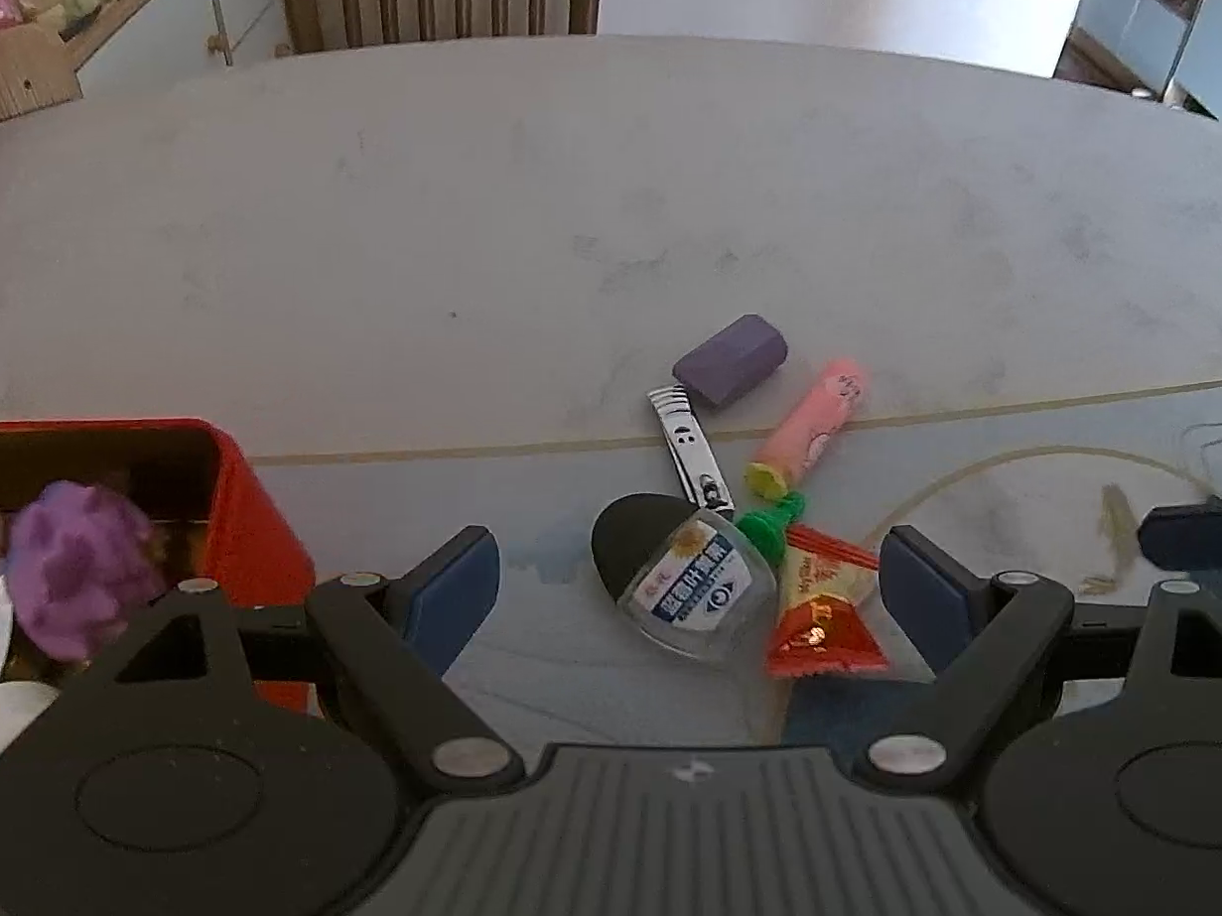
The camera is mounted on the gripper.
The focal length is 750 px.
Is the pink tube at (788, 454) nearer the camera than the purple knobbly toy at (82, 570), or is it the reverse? Pretty sure it's the purple knobbly toy.
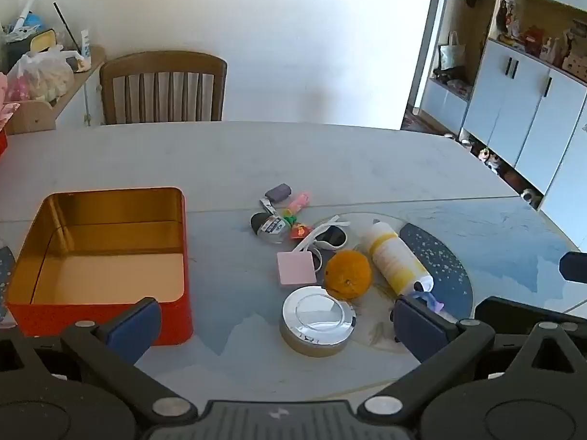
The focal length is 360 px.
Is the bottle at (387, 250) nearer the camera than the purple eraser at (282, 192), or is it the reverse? Pretty sure it's the bottle.
